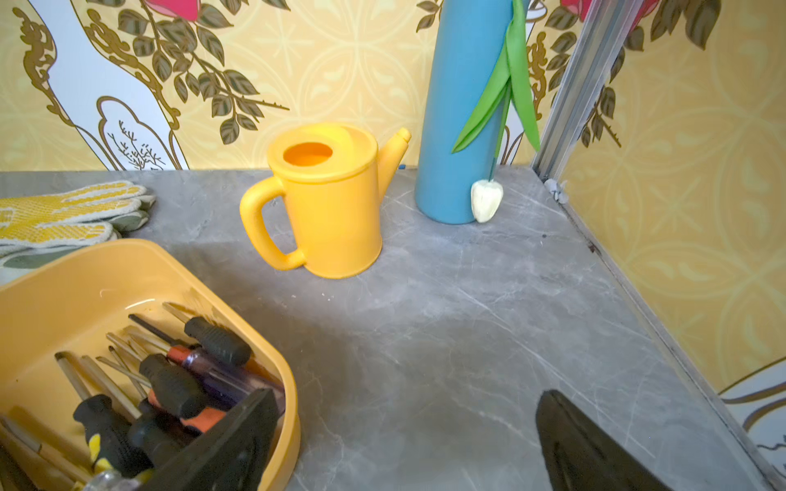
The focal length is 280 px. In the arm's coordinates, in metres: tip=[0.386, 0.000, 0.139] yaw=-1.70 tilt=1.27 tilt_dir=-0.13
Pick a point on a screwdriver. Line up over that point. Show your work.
Screwdriver: at (113, 452)
Going straight down, the gripper lands at: (396, 477)
Offset right in the image ≈ -0.171 m
Offset up in the image ≈ 0.003 m
Image right, in the arm's axes = (cos(yaw), sin(yaw)) = (cos(-1.70), sin(-1.70)) = (-0.129, -0.992)
Image up, in the arm's axes = (-sin(yaw), cos(yaw)) = (0.992, -0.129)
Move = offset right * image right + offset up * image up = -0.171 * (-0.129, -0.992) + 0.003 * (0.992, -0.129) = (0.025, 0.169) m
Target = tip + move = (0.386, 0.000) + (0.025, 0.169) = (0.411, 0.169) m
Distance to move = sqrt(0.025^2 + 0.169^2) = 0.171 m
Already lined up (within 0.02 m)? 0.171 >= 0.02, so no
